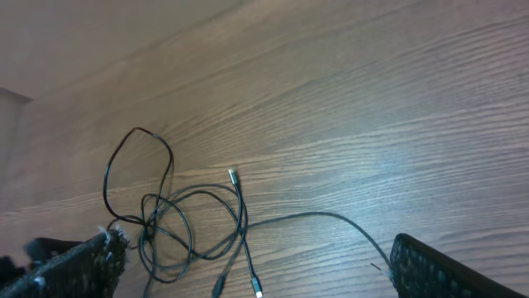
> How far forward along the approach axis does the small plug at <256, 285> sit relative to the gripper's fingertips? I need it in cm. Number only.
22.6
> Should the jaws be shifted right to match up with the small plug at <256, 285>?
no
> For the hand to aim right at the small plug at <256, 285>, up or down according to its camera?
down
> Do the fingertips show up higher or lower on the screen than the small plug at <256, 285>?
higher
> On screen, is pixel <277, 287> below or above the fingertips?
below
